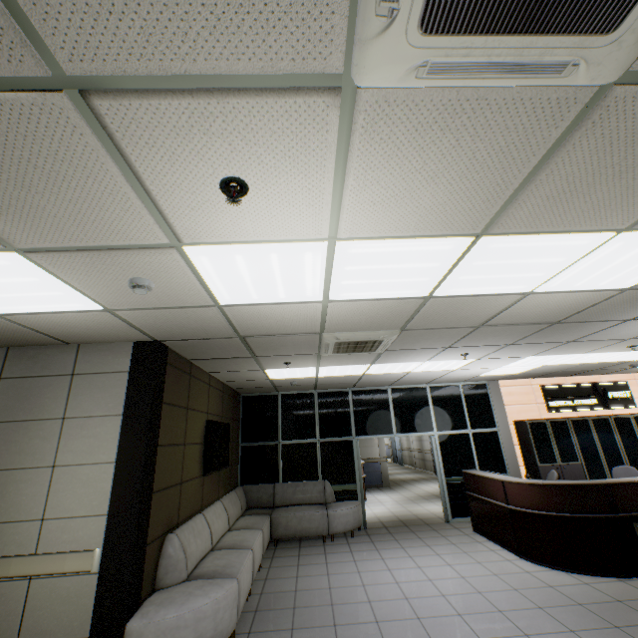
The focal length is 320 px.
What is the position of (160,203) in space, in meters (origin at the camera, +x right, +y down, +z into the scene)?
(-0.84, -0.61, 1.69)

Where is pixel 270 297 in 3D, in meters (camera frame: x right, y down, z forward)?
(-0.44, -0.19, 2.88)

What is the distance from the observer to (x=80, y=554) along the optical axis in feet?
10.1

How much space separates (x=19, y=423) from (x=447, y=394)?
8627 millimetres

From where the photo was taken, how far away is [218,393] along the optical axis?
6.46m

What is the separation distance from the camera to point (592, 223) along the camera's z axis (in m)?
2.08

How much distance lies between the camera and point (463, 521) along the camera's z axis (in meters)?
7.63

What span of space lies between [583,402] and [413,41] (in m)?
10.7

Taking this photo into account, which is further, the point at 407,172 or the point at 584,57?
the point at 407,172

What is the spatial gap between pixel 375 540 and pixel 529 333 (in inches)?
206

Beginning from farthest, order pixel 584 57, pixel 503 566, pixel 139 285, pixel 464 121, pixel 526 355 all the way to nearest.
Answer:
pixel 526 355 > pixel 503 566 > pixel 139 285 > pixel 464 121 > pixel 584 57

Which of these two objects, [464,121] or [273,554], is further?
[273,554]

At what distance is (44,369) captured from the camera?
3725mm

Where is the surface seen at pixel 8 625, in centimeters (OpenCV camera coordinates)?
(-283, 280, 291)

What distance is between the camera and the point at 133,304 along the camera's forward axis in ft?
9.36

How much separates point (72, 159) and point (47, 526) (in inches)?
145

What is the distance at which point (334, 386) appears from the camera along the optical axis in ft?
26.9

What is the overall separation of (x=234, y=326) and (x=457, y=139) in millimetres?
2811

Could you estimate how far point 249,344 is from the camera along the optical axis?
13.9 feet

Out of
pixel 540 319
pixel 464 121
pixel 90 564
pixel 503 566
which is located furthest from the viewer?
pixel 503 566

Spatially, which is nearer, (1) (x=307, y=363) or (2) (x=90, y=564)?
(2) (x=90, y=564)

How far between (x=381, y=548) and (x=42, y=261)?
23.0ft

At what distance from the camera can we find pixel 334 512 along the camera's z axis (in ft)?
22.7
